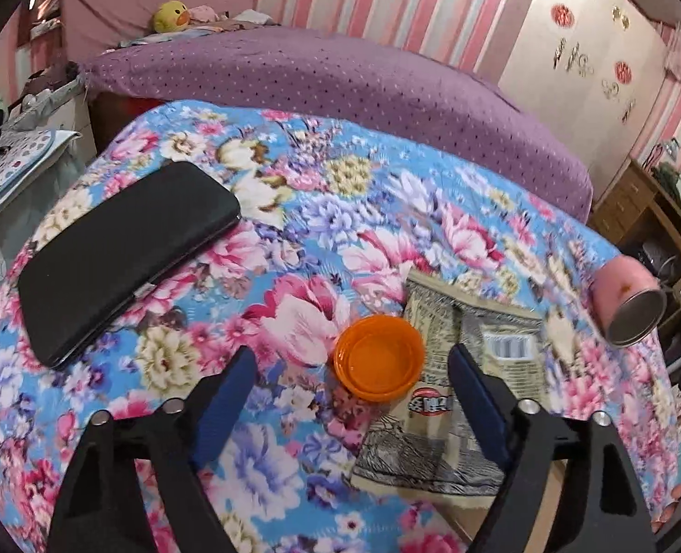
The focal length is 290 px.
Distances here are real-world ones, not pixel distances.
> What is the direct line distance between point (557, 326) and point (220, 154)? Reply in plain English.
About 0.30m, straight-line.
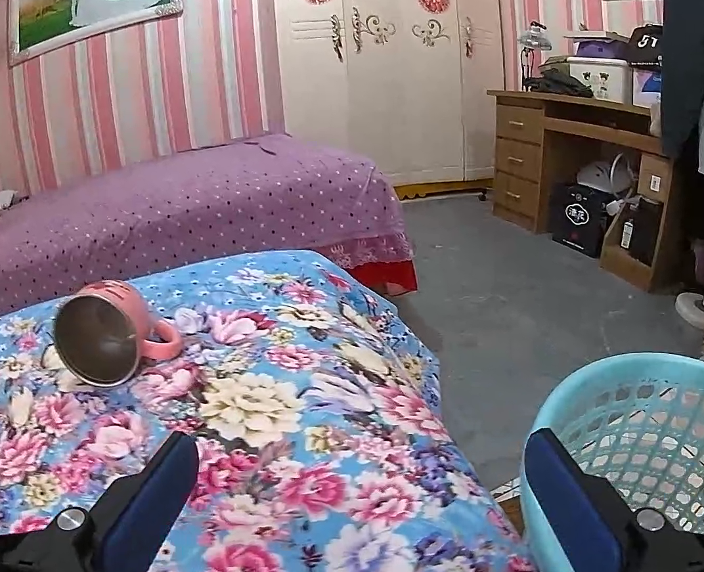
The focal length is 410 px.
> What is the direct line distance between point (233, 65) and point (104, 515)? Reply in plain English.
About 3.01m, straight-line.
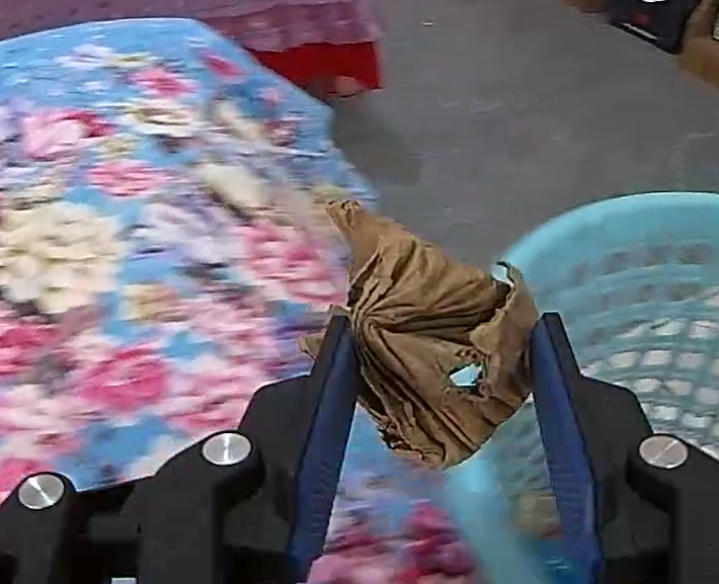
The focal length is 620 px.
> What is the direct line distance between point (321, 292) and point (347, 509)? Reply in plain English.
About 0.10m, straight-line.
